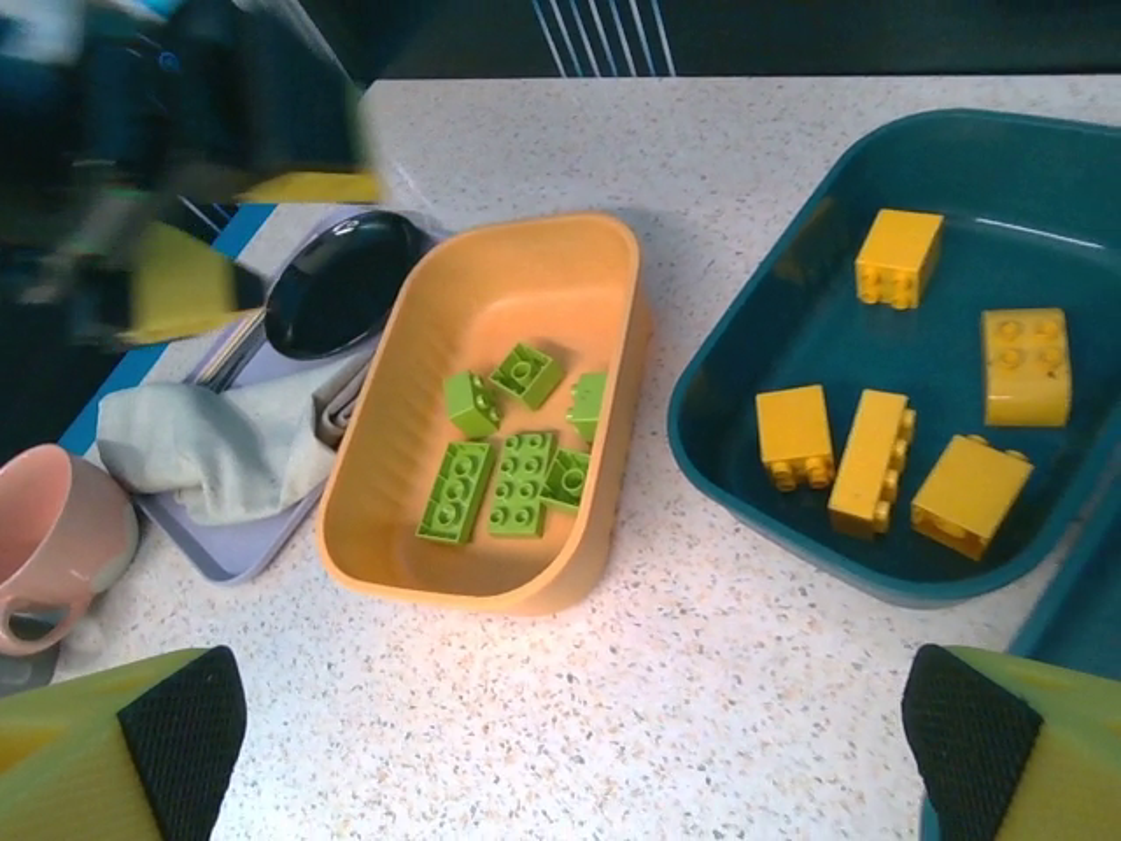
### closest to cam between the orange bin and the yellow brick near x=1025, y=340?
the yellow brick

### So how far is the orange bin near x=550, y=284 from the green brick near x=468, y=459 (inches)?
5.3 inches

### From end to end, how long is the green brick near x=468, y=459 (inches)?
2.5 inches

